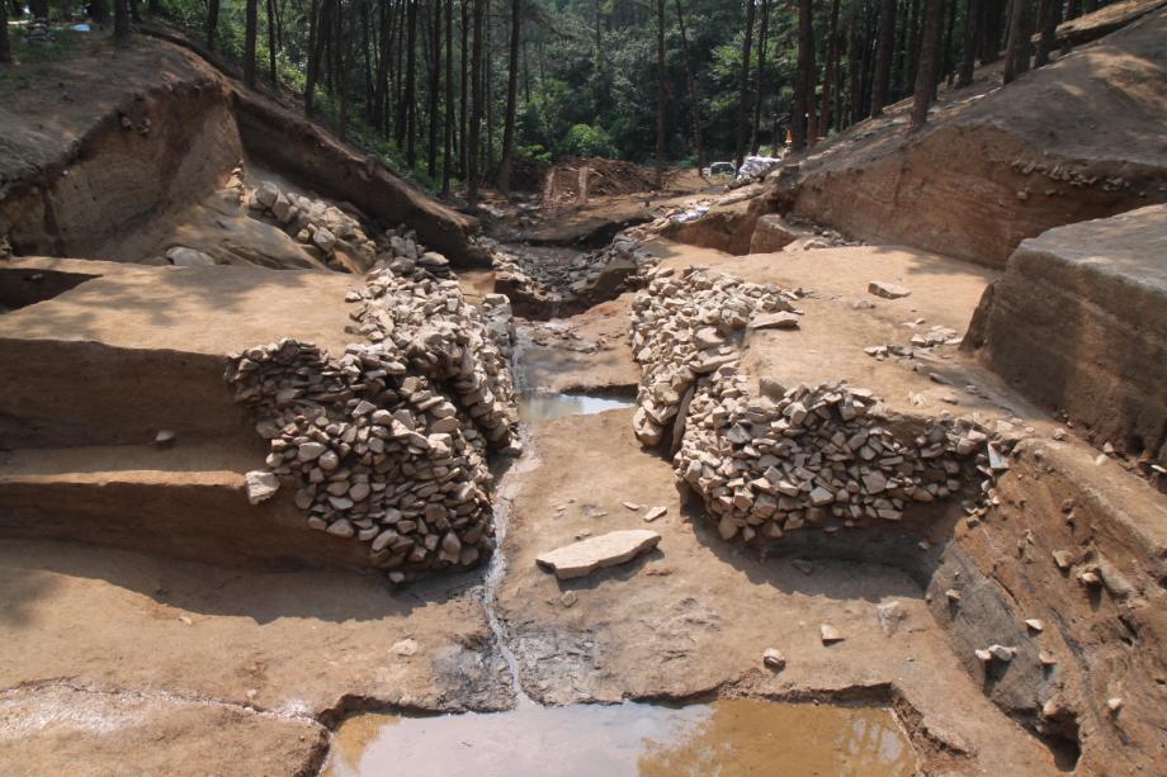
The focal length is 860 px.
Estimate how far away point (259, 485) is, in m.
6.672
